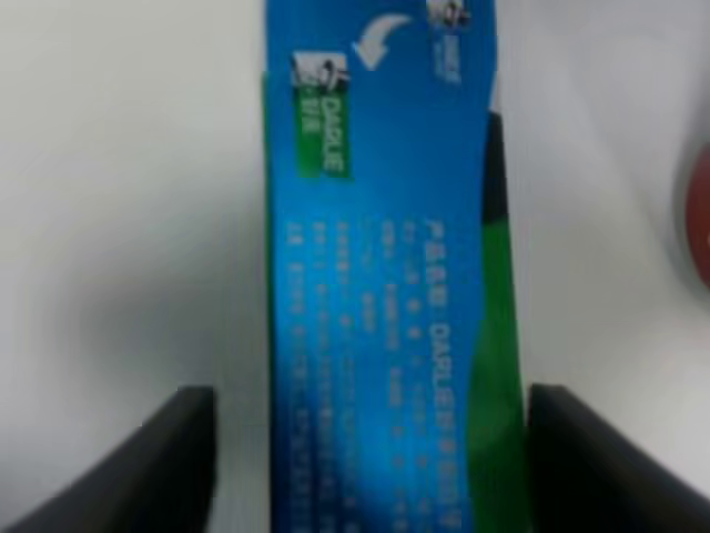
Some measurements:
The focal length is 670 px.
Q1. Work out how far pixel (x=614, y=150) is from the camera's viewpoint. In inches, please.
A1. Somewhere near 6.4 inches.

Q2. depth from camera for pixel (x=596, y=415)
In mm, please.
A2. 104 millimetres from the camera.

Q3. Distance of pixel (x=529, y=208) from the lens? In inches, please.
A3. The depth is 6.3 inches.

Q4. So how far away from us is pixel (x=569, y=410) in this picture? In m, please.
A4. 0.105 metres.

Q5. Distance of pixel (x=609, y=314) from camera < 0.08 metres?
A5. No

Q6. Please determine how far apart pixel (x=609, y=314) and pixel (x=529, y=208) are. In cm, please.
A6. Approximately 3.2 centimetres.

